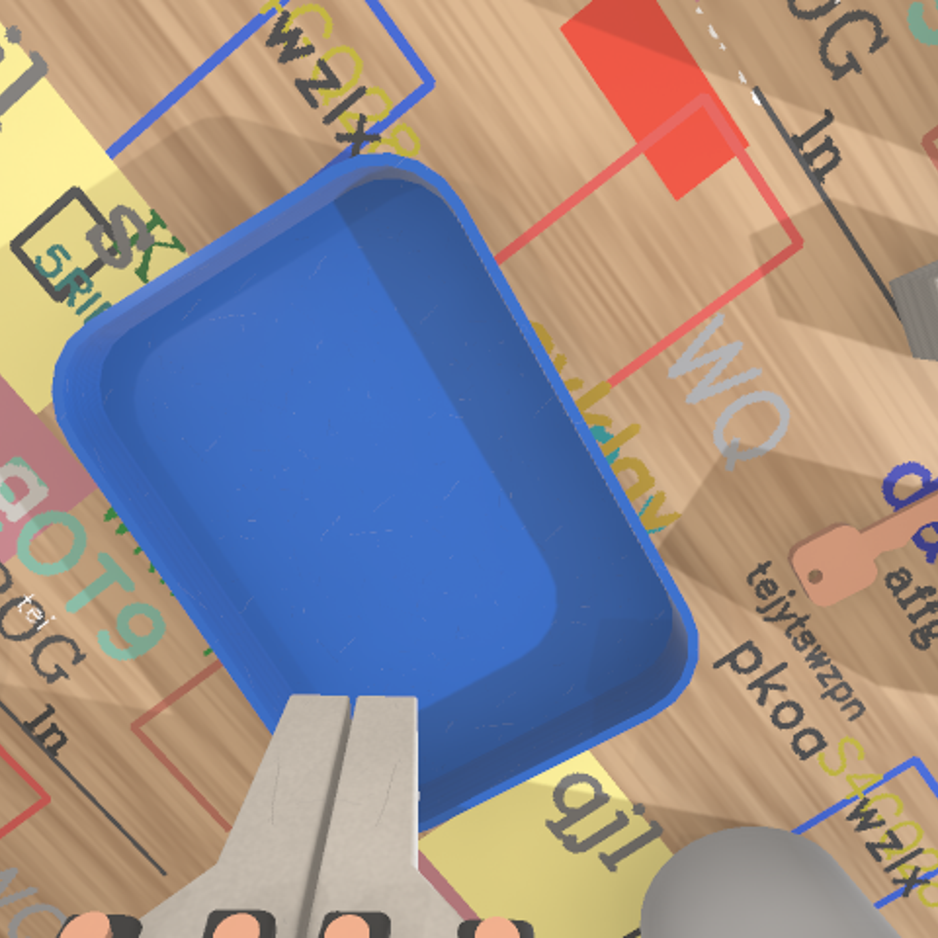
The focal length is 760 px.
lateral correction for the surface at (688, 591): right
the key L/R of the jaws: right
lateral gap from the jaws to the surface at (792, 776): 4.2 in to the right
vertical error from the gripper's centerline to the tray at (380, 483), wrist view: 0.2 in up
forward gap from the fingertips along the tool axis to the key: 3.2 in
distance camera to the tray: 7.7 in
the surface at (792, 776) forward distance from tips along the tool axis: 2.8 in
